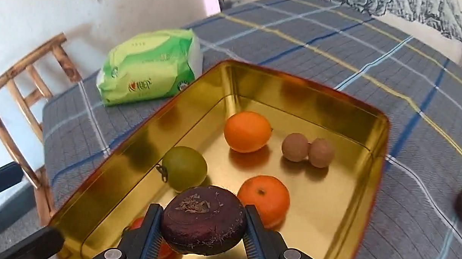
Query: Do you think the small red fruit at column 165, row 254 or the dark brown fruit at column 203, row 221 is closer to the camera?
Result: dark brown fruit
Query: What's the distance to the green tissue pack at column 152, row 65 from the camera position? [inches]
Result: 10
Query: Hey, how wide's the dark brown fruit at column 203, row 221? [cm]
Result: 4
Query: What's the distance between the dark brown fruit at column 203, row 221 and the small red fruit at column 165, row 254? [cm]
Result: 8
